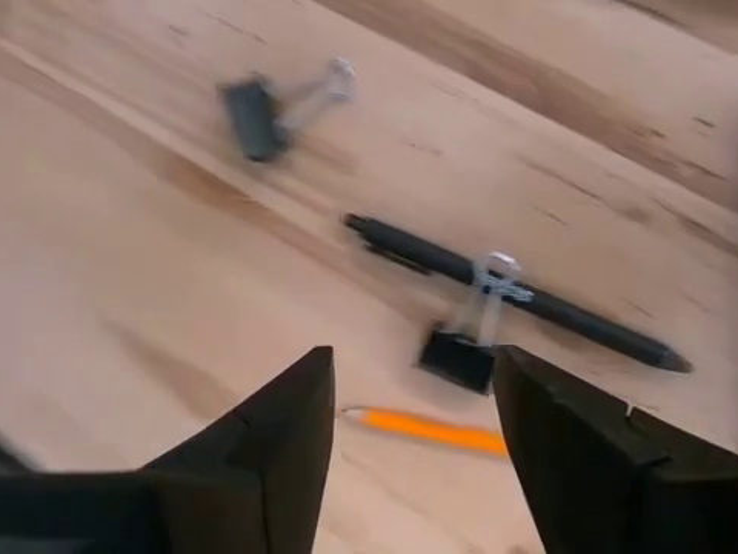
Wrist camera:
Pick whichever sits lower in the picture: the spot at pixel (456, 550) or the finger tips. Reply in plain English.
The spot at pixel (456, 550) is lower in the picture.
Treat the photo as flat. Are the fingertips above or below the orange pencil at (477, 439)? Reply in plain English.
In the photo, the fingertips are above the orange pencil at (477, 439).
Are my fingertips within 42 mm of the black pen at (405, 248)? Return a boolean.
False
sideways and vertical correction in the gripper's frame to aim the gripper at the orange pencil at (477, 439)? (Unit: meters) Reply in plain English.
To center the orange pencil at (477, 439) on the tool axis, the gripper moves 0.033 m to the right and 0.084 m down.
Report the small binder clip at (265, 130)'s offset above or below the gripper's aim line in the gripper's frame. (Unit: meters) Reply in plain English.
The up/down move of the end effector in its own frame that lines it up with the small binder clip at (265, 130) is 0.041 m up.
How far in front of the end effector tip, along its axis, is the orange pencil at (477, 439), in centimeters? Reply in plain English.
The axial distance from the jaws to the orange pencil at (477, 439) is 8.1 cm.
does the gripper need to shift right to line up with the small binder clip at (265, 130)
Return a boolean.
False
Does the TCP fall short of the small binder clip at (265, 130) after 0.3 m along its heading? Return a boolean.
False
